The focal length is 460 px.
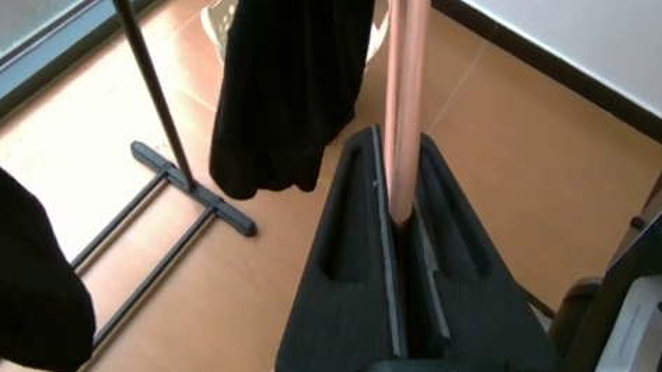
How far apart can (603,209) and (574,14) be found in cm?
58.2

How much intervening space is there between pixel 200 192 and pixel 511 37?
1088 mm

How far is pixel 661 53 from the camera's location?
120.3 centimetres

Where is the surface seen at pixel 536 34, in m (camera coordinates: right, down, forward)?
(0.660, -0.487, 1.393)

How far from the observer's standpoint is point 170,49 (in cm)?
139.2

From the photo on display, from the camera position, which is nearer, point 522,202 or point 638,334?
point 638,334

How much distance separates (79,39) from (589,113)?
159.2cm

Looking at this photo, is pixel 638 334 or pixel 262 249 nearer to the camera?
pixel 638 334

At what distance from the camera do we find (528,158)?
133.5 centimetres

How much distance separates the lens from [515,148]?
1344 millimetres

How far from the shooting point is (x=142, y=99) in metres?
1.31

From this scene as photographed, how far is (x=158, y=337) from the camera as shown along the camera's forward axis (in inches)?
41.99

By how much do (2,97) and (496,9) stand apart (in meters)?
1.46

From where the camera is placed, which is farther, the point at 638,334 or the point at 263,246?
the point at 263,246

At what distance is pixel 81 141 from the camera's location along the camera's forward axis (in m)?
1.25

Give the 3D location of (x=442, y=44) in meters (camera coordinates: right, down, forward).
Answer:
(0.376, -0.476, 1.480)

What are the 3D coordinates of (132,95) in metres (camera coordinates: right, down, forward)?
(-0.569, -0.260, 1.316)

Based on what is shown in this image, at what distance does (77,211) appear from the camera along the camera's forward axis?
1169mm

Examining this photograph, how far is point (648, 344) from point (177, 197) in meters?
1.09

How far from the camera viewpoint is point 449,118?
1.36 meters

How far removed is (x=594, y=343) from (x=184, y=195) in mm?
1054
